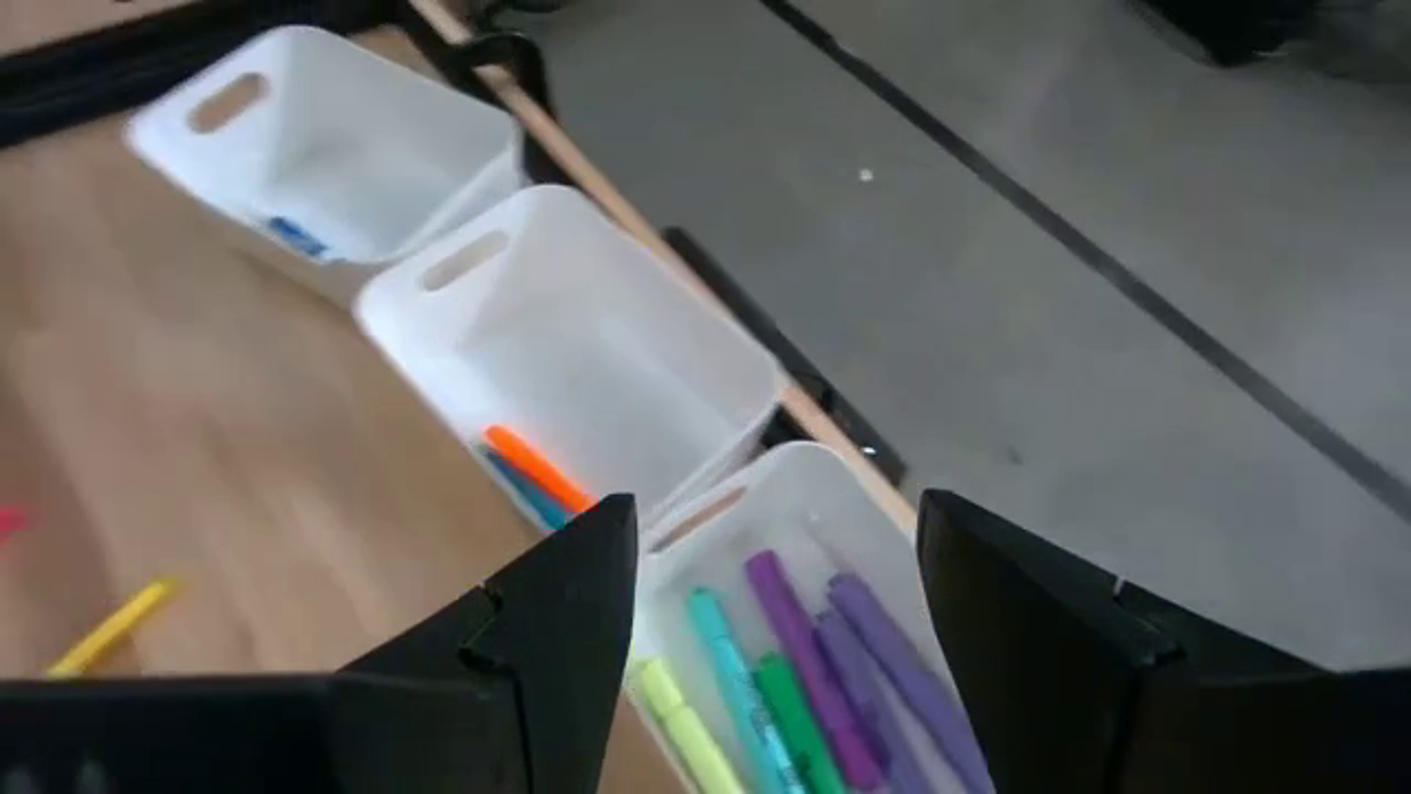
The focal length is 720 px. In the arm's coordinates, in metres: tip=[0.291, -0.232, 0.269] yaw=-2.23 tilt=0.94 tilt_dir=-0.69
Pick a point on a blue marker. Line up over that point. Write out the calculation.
Blue marker: at (757, 728)
Spot straight below the gripper: (716, 749)
Gap right in the picture ≈ 0.019 m
Gap up in the picture ≈ 0.008 m
Picture right, in the arm's axes = (cos(yaw), sin(yaw)) = (cos(-2.23), sin(-2.23)) = (-0.612, -0.790)
Picture up, in the arm's axes = (-sin(yaw), cos(yaw)) = (0.790, -0.612)
Move = gap right × picture right + gap up × picture up = 0.019 × (-0.612, -0.790) + 0.008 × (0.790, -0.612) = (-0.005, -0.020) m
Target = tip + move = (0.291, -0.232) + (-0.005, -0.020) = (0.286, -0.252) m
Length of the move = √((-0.005)² + (-0.020)²) = 0.021 m
Lined up before moving (within 0.02 m)? 0.021 ≥ 0.02, so no
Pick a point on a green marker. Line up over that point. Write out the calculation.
Green marker: at (777, 680)
Spot straight below the gripper: (716, 749)
Gap right in the picture ≈ 0.029 m
Gap up in the picture ≈ 0.030 m
Picture right, in the arm's axes = (cos(yaw), sin(yaw)) = (cos(-2.23), sin(-2.23)) = (-0.612, -0.790)
Picture up, in the arm's axes = (-sin(yaw), cos(yaw)) = (0.790, -0.612)
Move = gap right × picture right + gap up × picture up = 0.029 × (-0.612, -0.790) + 0.030 × (0.790, -0.612) = (0.006, -0.041) m
Target = tip + move = (0.291, -0.232) + (0.006, -0.041) = (0.297, -0.273) m
Length of the move = √(0.006² + (-0.041)²) = 0.041 m
Lined up before moving (within 0.02 m)? 0.041 ≥ 0.02, so no
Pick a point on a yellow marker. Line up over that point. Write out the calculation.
Yellow marker: at (124, 618)
Spot straight below the gripper: (716, 749)
Gap right in the picture ≈ -0.288 m
Gap up in the picture ≈ 0.054 m
Picture right, in the arm's axes = (cos(yaw), sin(yaw)) = (cos(-2.23), sin(-2.23)) = (-0.612, -0.790)
Picture up, in the arm's axes = (-sin(yaw), cos(yaw)) = (0.790, -0.612)
Move = gap right × picture right + gap up × picture up = -0.288 × (-0.612, -0.790) + 0.054 × (0.790, -0.612) = (0.219, 0.194) m
Target = tip + move = (0.291, -0.232) + (0.219, 0.194) = (0.510, -0.038) m
Length of the move = √(0.219² + 0.194²) = 0.293 m
Lined up before moving (within 0.02 m)? 0.293 ≥ 0.02, so no
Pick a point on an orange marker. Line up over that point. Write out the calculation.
Orange marker: at (521, 455)
Spot straight below the gripper: (716, 749)
Gap right in the picture ≈ -0.108 m
Gap up in the picture ≈ 0.144 m
Picture right, in the arm's axes = (cos(yaw), sin(yaw)) = (cos(-2.23), sin(-2.23)) = (-0.612, -0.790)
Picture up, in the arm's axes = (-sin(yaw), cos(yaw)) = (0.790, -0.612)
Move = gap right × picture right + gap up × picture up = -0.108 × (-0.612, -0.790) + 0.144 × (0.790, -0.612) = (0.180, -0.003) m
Target = tip + move = (0.291, -0.232) + (0.180, -0.003) = (0.471, -0.235) m
Length of the move = √(0.180² + (-0.003)²) = 0.180 m
Lined up before moving (within 0.02 m)? 0.180 ≥ 0.02, so no
